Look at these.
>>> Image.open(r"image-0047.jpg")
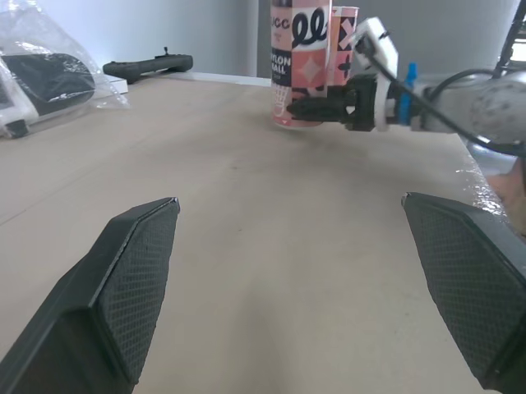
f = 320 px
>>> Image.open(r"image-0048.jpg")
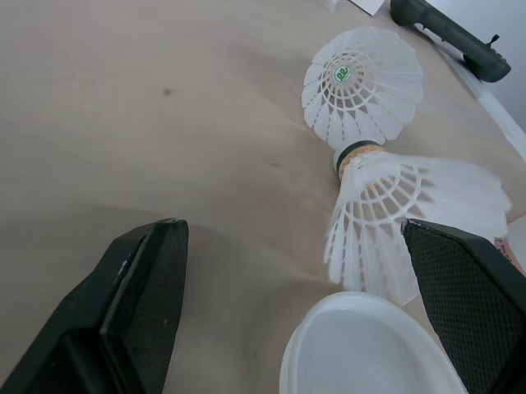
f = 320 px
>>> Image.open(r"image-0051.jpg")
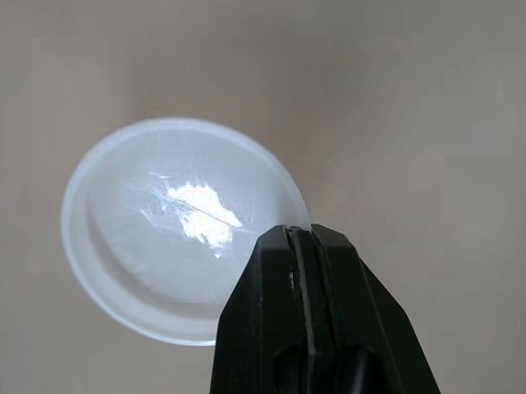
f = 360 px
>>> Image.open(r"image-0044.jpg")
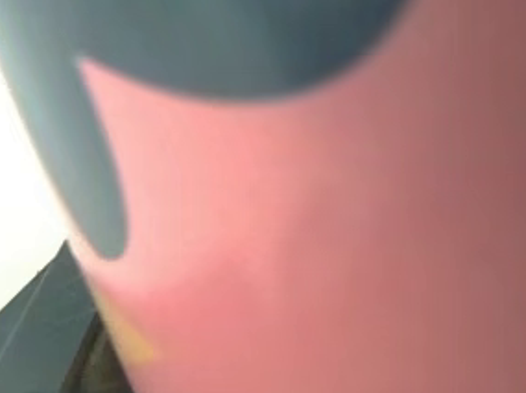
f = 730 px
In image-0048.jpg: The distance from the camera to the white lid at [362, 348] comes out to eleven centimetres.
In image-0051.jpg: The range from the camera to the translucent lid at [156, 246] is eleven centimetres.
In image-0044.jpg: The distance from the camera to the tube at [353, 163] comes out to six centimetres.
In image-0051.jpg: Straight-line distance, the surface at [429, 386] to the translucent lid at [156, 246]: eight centimetres.
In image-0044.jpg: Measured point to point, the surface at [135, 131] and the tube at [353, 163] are two centimetres apart.
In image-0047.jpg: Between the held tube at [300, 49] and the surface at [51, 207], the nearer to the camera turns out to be the surface at [51, 207].
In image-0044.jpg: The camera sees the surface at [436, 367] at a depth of seven centimetres.
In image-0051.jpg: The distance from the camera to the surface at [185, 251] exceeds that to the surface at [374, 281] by four centimetres.
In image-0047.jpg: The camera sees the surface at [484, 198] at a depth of thirty centimetres.
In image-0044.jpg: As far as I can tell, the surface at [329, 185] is six centimetres from the camera.
